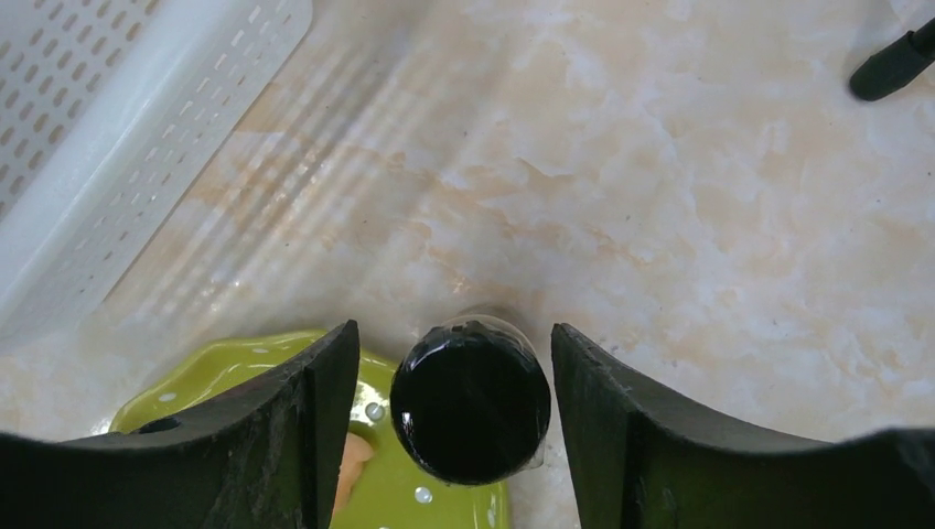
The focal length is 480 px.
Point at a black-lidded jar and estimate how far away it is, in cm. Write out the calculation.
Location: (469, 393)
Opposite edges: (436, 328), (504, 477)
Size in pixels = sqrt((504 - 436)^2 + (477 - 328)^2) = 164 px
Real size ≈ 4.0 cm
Distance = focal length * real size / size in pixels = 480 * 4.0 / 164 = 11.7 cm
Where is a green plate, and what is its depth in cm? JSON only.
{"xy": [384, 506], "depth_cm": 21.7}
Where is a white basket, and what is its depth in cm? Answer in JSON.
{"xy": [135, 76], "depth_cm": 12.5}
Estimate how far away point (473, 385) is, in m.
0.116
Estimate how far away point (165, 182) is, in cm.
19.7
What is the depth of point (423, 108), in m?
0.227
